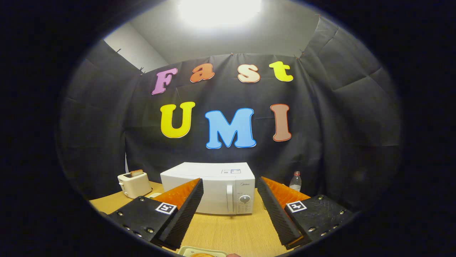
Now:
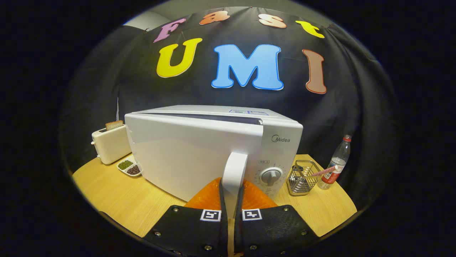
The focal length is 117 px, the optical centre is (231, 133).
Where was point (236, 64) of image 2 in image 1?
[222, 130]
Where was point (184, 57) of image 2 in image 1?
[183, 121]
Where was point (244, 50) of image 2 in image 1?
[227, 116]
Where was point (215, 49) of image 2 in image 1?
[206, 115]
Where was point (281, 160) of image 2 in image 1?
[247, 192]
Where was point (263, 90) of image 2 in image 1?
[242, 148]
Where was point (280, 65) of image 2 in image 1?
[253, 126]
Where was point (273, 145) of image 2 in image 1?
[242, 187]
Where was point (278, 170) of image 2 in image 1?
[247, 196]
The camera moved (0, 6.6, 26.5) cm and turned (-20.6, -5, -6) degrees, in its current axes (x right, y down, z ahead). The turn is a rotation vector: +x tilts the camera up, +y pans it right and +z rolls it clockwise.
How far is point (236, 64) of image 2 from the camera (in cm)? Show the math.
Same point in image 1: (222, 130)
Lens distortion: too large to triangulate
Estimated depth: about 46.4 cm
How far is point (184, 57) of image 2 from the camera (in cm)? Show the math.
Same point in image 1: (183, 121)
Lens distortion: too large to triangulate
Estimated depth: about 48.7 cm
